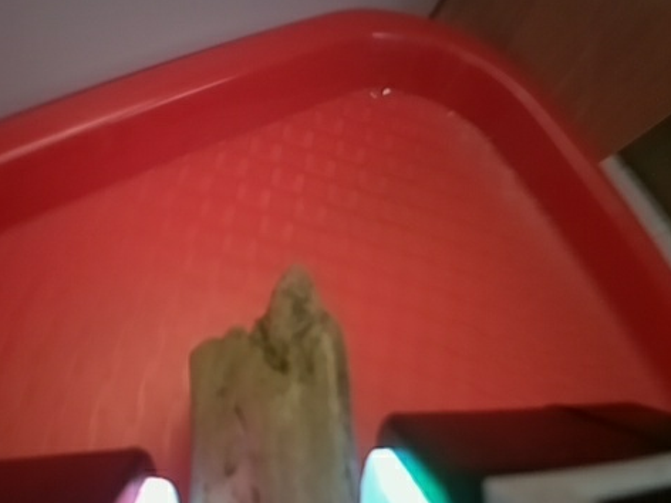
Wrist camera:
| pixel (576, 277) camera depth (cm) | 15.4 |
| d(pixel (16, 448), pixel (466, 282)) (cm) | 12.1 |
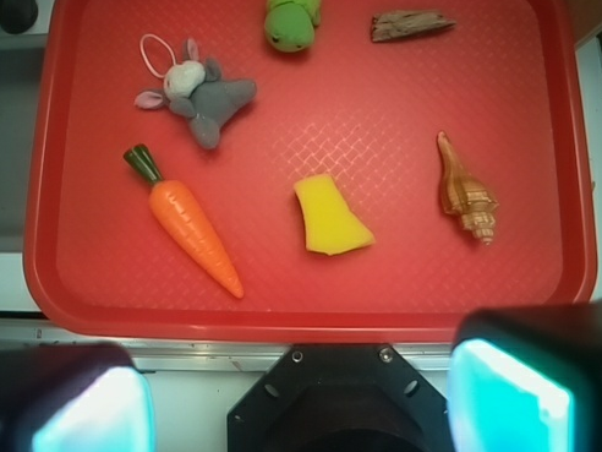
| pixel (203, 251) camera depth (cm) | 28.3 |
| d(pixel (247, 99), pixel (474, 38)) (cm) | 18.8 |
